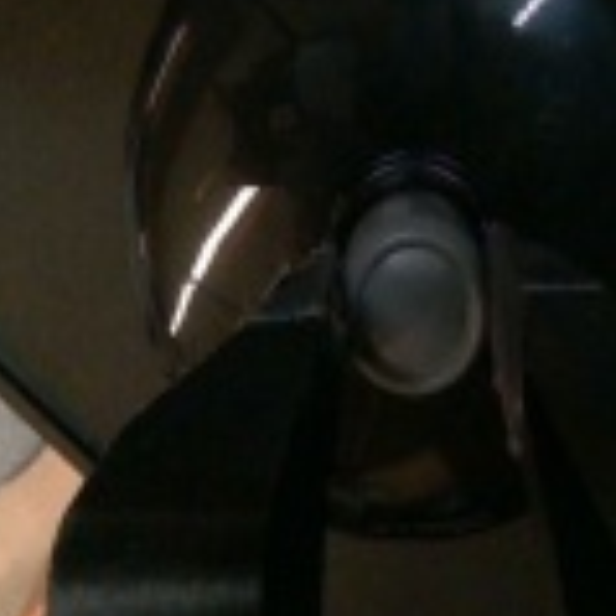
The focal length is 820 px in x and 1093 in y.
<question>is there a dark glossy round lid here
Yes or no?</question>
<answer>Yes</answer>
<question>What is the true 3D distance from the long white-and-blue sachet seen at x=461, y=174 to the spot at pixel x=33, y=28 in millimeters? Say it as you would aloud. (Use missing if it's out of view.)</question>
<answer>missing</answer>
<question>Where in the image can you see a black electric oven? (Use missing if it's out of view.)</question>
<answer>missing</answer>
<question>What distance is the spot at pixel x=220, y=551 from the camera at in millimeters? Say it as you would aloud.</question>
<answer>Seventy-eight millimetres</answer>
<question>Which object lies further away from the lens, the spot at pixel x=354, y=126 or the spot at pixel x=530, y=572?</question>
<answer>The spot at pixel x=530, y=572</answer>
